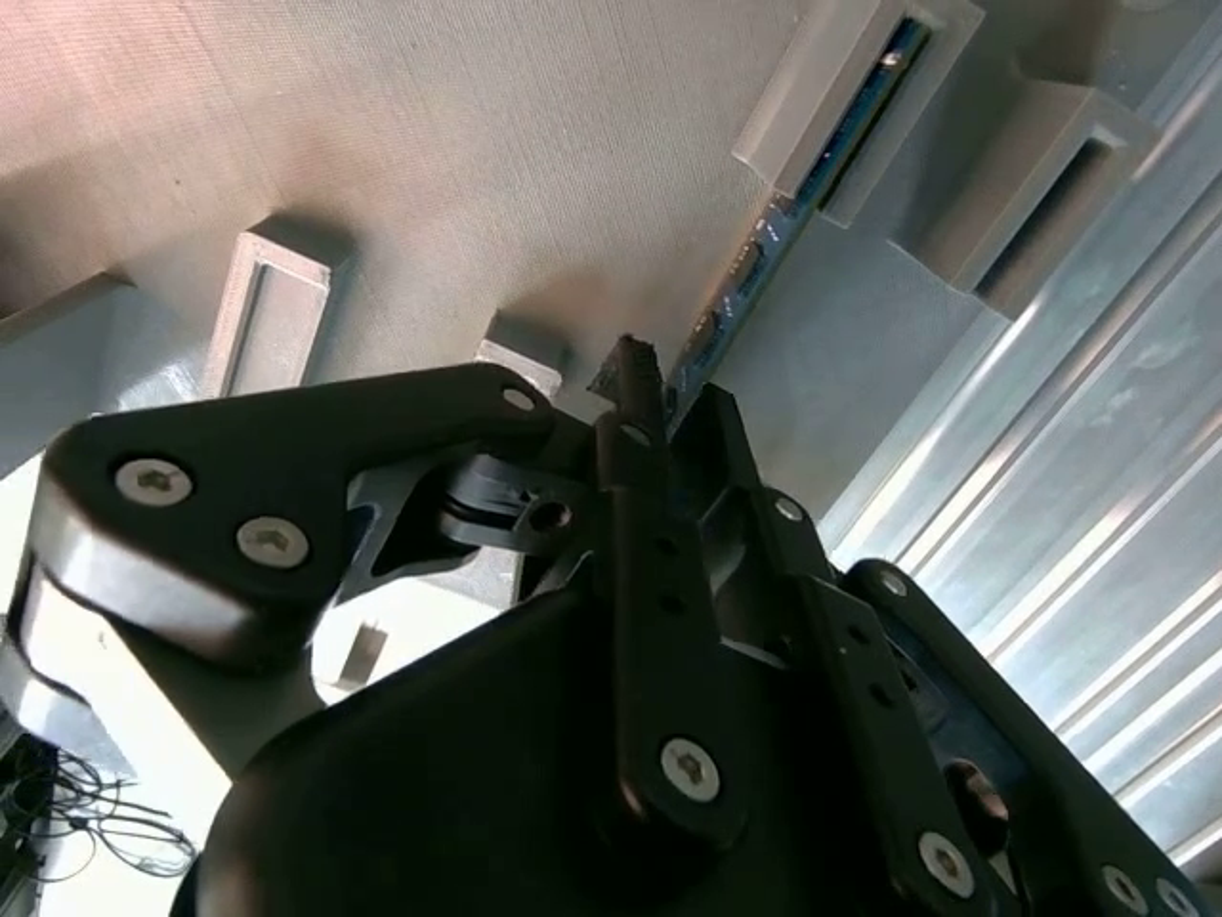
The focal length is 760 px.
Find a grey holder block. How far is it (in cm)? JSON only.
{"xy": [1072, 148], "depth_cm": 11.6}
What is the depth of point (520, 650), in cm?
7.9
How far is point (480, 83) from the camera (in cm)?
13.3
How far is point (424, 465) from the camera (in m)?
0.101
